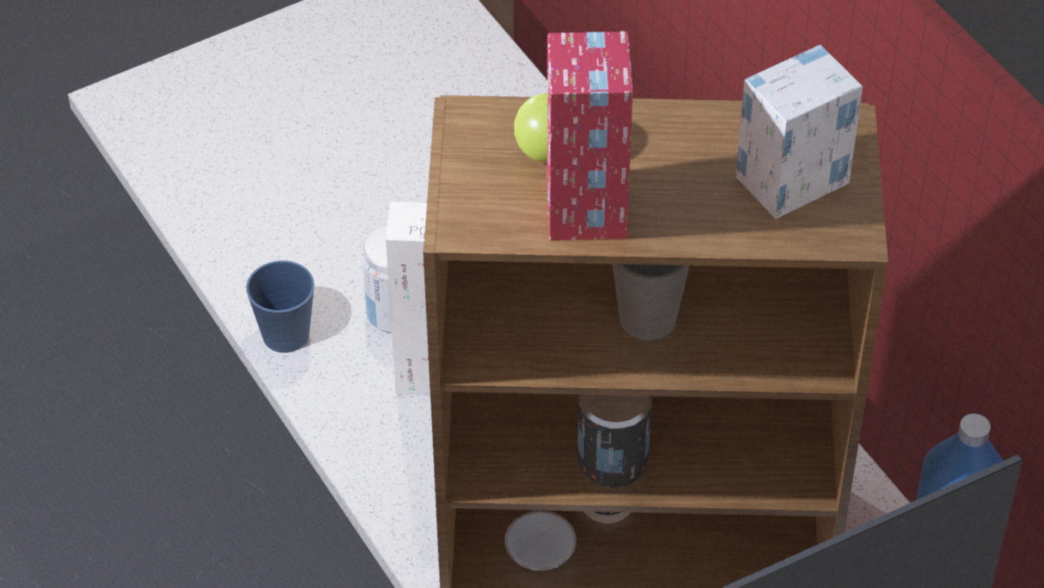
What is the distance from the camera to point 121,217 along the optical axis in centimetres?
403.8

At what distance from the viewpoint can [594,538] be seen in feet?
9.288

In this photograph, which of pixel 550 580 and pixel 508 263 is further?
pixel 550 580

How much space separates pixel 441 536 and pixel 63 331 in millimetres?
1377

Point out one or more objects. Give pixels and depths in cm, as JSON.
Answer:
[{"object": "box", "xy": [588, 135], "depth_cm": 223.2}, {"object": "bowl", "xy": [540, 540], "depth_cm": 282.4}]

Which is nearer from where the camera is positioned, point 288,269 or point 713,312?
point 713,312

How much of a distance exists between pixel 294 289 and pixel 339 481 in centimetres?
26.0

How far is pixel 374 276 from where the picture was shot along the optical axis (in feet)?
9.725

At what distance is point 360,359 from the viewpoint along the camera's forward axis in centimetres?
301.4

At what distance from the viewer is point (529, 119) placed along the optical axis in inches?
93.00

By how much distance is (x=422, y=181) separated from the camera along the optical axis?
126.07 inches

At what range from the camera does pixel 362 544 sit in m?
3.624

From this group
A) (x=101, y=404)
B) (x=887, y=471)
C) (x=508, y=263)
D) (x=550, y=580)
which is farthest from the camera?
(x=101, y=404)

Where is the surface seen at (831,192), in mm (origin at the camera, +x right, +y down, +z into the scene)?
(290, -95, 2375)

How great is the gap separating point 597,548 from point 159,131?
2.826 feet

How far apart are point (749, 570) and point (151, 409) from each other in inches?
50.37

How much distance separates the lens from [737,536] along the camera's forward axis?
2.832 metres

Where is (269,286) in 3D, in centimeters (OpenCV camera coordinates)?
(-30.1, -0.9, 301.4)
